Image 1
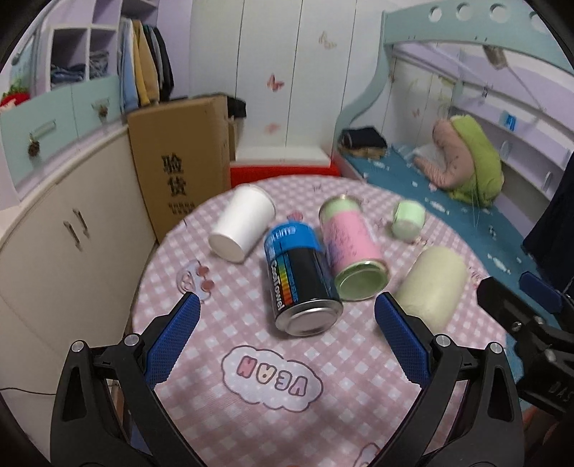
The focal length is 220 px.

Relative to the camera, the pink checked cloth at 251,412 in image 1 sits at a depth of 0.142 metres.
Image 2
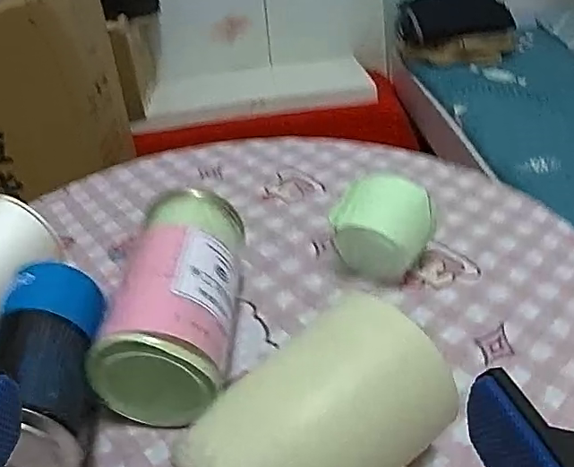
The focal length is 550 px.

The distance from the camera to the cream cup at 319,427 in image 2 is 0.193 metres.
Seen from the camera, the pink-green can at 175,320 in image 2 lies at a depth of 0.251 metres.
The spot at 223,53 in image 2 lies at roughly 1.660 metres from the camera.
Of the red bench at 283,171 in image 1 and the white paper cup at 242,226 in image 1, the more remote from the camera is the red bench.
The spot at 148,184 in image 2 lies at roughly 0.490 metres from the camera.
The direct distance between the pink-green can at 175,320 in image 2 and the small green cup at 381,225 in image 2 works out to 0.137 metres.
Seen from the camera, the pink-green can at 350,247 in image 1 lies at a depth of 0.227 metres.
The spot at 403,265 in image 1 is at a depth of 0.293 metres.
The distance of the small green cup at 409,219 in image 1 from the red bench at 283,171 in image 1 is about 1.104 metres.
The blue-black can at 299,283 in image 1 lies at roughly 0.188 metres from the camera.
